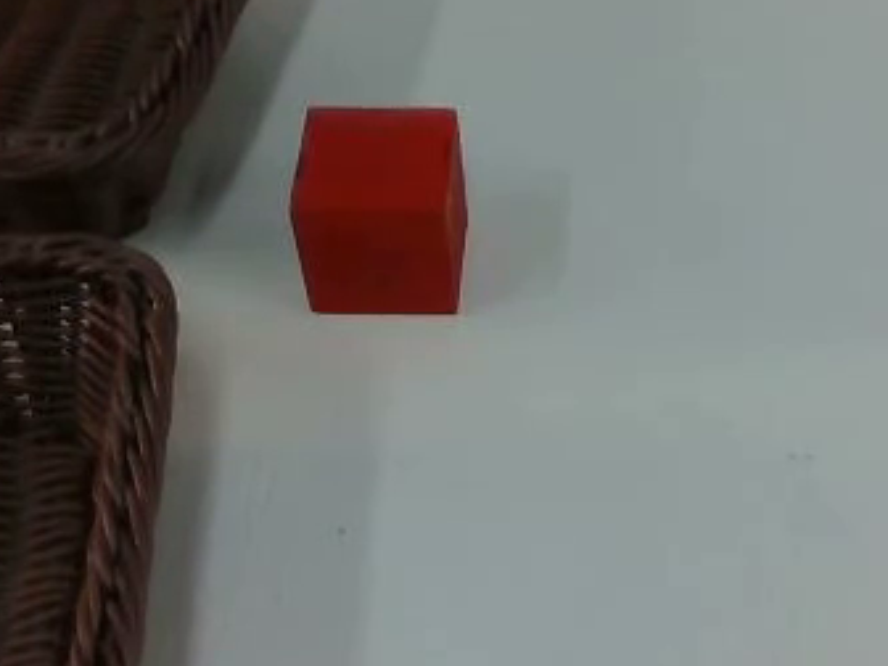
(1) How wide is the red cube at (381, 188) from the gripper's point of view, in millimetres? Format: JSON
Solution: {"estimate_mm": 57}
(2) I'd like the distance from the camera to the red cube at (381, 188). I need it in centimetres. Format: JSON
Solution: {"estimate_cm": 50.0}
